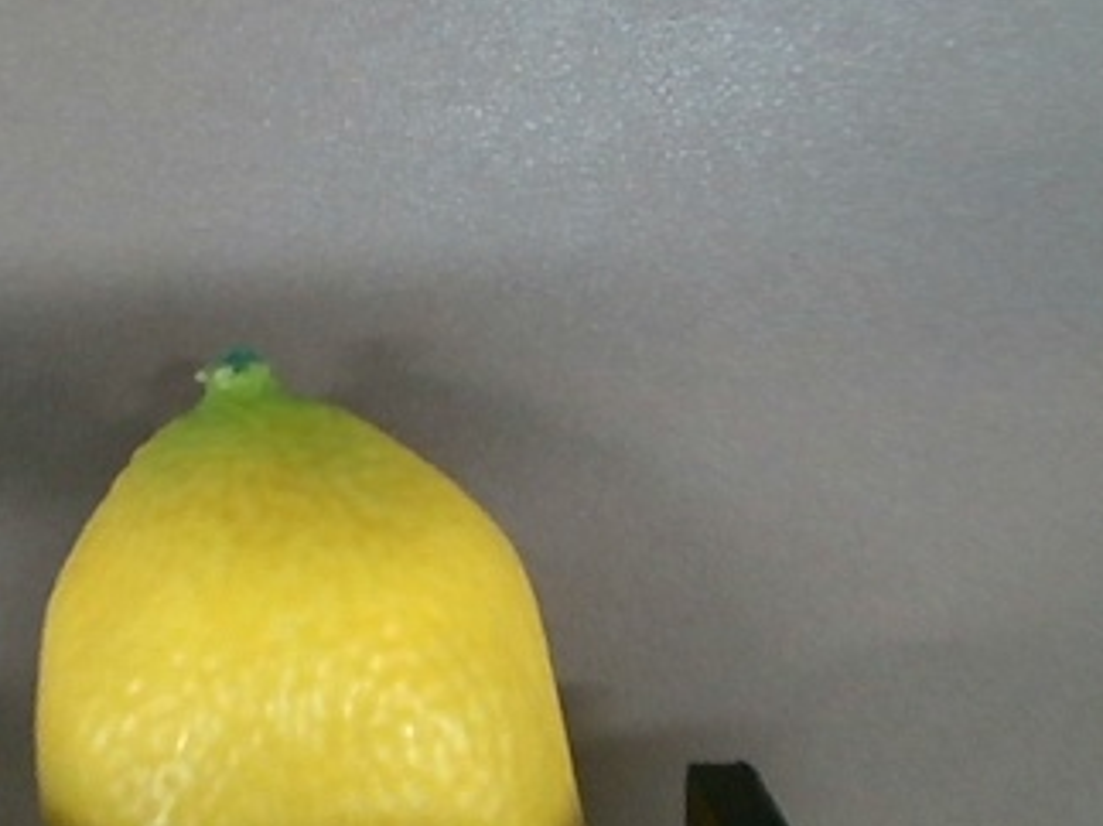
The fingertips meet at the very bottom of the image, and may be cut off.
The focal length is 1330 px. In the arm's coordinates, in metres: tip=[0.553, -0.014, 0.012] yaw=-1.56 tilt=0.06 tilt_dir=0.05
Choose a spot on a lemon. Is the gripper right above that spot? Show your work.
Lemon: pixel (305, 779)
Where the gripper would land: (300, 786)
Offset right in the image ≈ 0.003 m
Offset up in the image ≈ 0.016 m
Image right, in the arm's axes = (cos(yaw), sin(yaw)) = (cos(-1.56), sin(-1.56)) = (0.011, -1.000)
Image up, in the arm's axes = (-sin(yaw), cos(yaw)) = (1.000, 0.011)
Move = offset right · image right + offset up · image up = 0.003 · (0.011, -1.000) + 0.016 · (1.000, 0.011) = (0.016, -0.003) m
New position = tip + move = (0.553, -0.014) + (0.016, -0.003) = (0.569, -0.017) m
Distance to move = √(0.016² + (-0.003)²) = 0.016 m
Lined up (within 0.02 m)? 0.016 < 0.02, so yes
